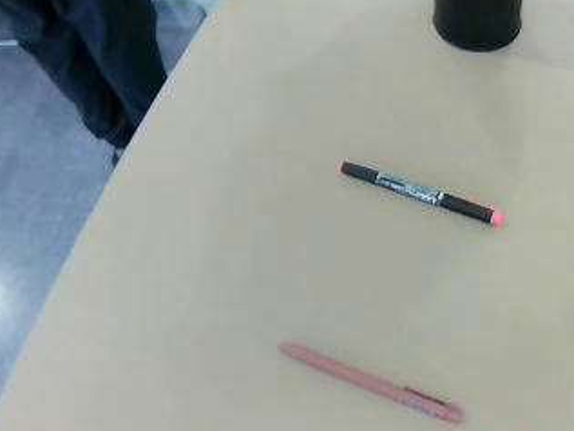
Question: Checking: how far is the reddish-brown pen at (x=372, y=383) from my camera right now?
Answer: The reddish-brown pen at (x=372, y=383) is at a depth of 45.3 centimeters.

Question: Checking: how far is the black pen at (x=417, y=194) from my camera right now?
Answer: The black pen at (x=417, y=194) is at a depth of 50.6 centimeters.

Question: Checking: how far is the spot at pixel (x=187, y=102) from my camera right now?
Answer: The spot at pixel (x=187, y=102) is at a depth of 60.0 centimeters.

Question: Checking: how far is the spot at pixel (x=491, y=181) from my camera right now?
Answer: The spot at pixel (x=491, y=181) is at a depth of 50.4 centimeters.

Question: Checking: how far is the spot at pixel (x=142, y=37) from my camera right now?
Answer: The spot at pixel (x=142, y=37) is at a depth of 134.0 centimeters.

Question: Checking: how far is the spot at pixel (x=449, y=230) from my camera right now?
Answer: The spot at pixel (x=449, y=230) is at a depth of 49.4 centimeters.

